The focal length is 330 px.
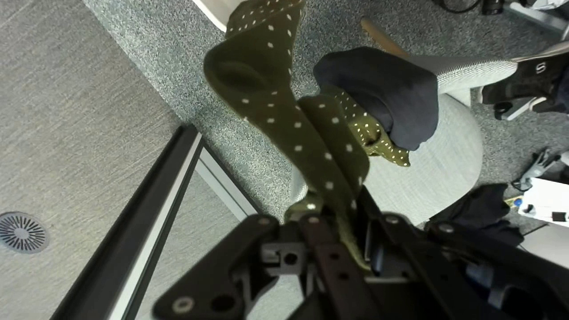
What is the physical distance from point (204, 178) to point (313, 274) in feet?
4.11

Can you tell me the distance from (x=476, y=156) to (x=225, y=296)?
0.93 metres

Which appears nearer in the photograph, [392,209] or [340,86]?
[340,86]

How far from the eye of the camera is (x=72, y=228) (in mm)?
1421

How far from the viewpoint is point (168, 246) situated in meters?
1.50

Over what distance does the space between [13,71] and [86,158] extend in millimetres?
368

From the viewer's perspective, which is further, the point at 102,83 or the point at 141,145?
the point at 141,145

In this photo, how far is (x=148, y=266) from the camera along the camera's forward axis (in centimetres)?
64.1

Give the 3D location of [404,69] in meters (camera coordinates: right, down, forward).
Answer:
(0.160, -0.125, 0.444)

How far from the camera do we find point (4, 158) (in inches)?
49.52

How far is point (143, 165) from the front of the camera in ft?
4.32

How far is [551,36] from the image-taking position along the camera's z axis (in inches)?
47.08

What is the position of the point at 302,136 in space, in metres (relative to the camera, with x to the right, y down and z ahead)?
(0.007, -0.012, 0.152)

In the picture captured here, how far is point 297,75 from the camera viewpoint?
1.20 metres

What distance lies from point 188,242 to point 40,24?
0.99 m

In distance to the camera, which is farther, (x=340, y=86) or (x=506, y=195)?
(x=506, y=195)

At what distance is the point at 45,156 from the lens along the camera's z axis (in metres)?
1.26
